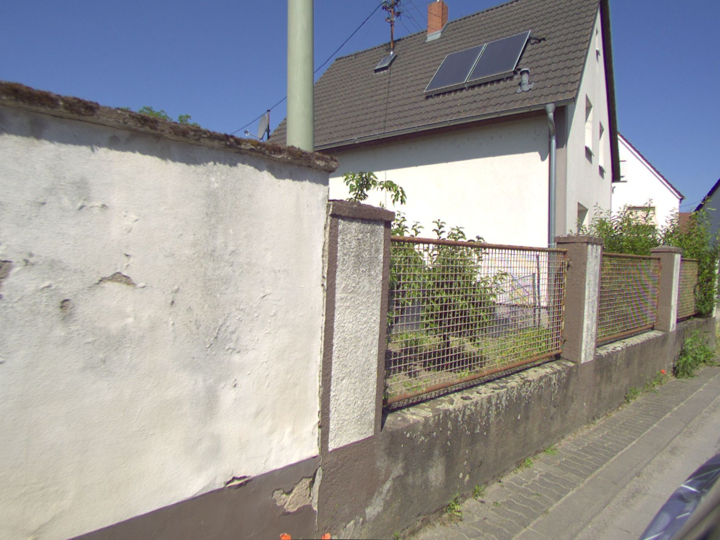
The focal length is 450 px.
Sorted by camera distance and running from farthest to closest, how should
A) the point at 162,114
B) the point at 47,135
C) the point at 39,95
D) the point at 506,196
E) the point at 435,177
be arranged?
the point at 435,177
the point at 506,196
the point at 162,114
the point at 47,135
the point at 39,95

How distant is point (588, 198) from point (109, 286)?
39.2 feet

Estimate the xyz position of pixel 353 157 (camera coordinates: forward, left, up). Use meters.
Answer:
(1.84, 0.03, 0.45)

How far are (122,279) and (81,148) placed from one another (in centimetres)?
38

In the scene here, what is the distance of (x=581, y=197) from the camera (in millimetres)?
10620

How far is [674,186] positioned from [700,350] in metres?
26.3

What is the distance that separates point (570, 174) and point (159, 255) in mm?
9859

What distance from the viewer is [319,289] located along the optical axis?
6.16m

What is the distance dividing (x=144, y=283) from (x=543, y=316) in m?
3.23

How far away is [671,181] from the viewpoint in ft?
93.9

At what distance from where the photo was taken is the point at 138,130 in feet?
4.41

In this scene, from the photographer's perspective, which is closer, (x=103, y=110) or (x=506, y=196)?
(x=103, y=110)

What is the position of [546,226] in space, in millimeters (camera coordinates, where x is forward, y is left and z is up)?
(9477, -3857, 870)

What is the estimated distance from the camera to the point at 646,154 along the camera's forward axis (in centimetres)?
2867

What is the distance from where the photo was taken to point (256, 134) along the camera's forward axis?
1.65 meters

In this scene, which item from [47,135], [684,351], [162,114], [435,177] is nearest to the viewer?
[47,135]

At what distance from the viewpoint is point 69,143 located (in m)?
1.22

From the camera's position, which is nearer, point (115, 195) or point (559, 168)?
point (115, 195)

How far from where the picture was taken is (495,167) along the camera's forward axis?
1002 cm

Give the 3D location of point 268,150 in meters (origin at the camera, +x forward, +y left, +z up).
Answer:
(1.66, 0.35, 0.44)

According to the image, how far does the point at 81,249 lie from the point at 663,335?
6548 millimetres

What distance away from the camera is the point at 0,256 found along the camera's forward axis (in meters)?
1.17

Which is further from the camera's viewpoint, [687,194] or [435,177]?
[687,194]
